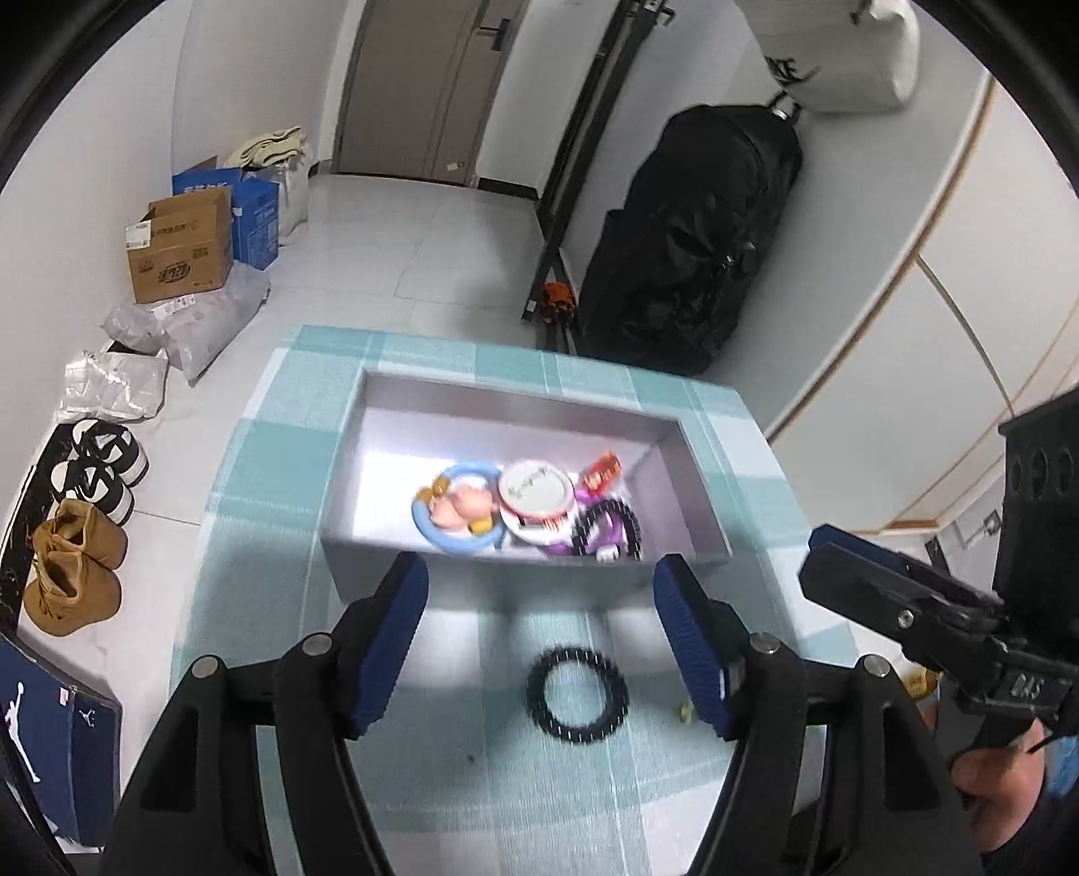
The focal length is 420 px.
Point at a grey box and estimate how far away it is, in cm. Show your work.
Position in the image: (406, 430)
Opposite edges: (516, 610), (543, 395)
Span in the image = sqrt((543 - 516)^2 + (610 - 395)^2) = 217 px
Real span: about 11.2 cm
Depth = focal length * real span / span in the image = 420 * 11.2 / 217 = 21.7 cm
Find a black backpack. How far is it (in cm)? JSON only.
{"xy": [676, 259], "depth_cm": 44.5}
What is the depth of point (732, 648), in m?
0.071
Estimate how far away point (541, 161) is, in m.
1.944
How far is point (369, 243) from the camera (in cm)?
127.6
